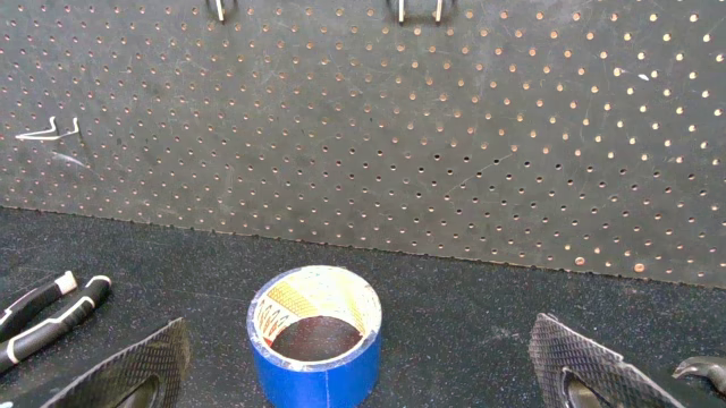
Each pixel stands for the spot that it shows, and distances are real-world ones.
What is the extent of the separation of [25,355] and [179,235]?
16.5 cm

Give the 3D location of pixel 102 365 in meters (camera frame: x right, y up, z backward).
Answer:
(-0.049, -0.030, -0.070)

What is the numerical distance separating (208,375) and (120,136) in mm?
273

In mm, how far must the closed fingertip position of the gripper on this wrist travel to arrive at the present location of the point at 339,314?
199

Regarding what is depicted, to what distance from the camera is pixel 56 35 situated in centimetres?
35.4

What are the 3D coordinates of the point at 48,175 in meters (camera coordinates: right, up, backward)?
(-0.364, 0.038, -0.429)

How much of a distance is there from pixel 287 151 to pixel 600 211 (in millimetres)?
285

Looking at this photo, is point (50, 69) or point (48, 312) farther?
point (50, 69)

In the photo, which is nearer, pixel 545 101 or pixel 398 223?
pixel 545 101

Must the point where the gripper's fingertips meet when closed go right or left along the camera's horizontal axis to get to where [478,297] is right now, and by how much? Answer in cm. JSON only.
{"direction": "right", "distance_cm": 10.1}

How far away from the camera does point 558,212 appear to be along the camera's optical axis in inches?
12.84

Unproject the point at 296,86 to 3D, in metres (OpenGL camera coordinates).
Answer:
(-0.057, 0.107, -0.328)

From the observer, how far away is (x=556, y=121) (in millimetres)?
298

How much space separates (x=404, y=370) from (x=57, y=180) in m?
0.446

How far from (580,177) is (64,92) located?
50.2 centimetres

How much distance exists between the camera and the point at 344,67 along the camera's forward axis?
0.313 metres

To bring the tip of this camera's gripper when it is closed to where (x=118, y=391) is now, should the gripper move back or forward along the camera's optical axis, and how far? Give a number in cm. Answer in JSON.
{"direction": "back", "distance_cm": 2.9}

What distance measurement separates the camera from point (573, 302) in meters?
0.313

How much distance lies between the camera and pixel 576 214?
0.324 metres

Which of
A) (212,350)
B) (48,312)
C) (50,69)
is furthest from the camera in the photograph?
(50,69)

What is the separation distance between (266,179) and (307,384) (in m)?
0.218

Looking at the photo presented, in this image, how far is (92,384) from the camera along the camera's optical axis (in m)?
0.065

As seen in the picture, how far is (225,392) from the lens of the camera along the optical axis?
9.65 inches

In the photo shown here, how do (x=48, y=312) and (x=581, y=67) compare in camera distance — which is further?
(x=48, y=312)

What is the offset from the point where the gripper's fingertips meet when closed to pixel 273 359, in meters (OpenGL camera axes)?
(-0.050, -0.056, -0.111)

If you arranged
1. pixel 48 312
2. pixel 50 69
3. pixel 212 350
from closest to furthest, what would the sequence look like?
1. pixel 212 350
2. pixel 48 312
3. pixel 50 69

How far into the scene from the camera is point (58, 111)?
389 millimetres
